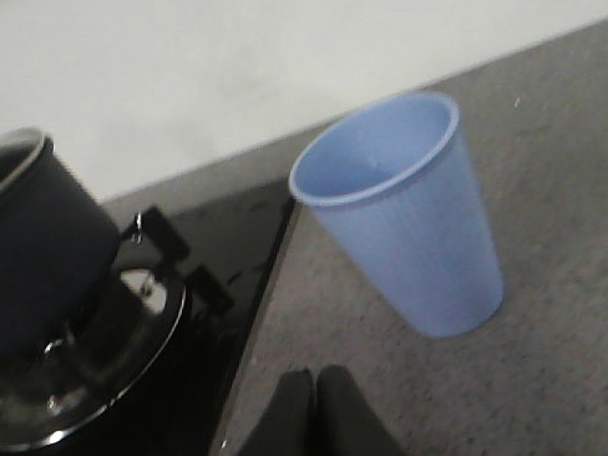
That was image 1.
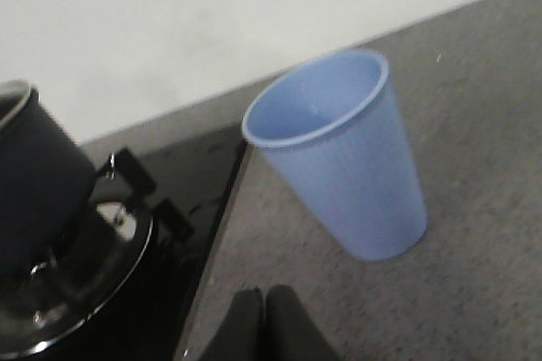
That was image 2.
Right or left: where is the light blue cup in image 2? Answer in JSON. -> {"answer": "right"}
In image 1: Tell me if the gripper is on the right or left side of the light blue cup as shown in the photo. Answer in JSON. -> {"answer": "left"}
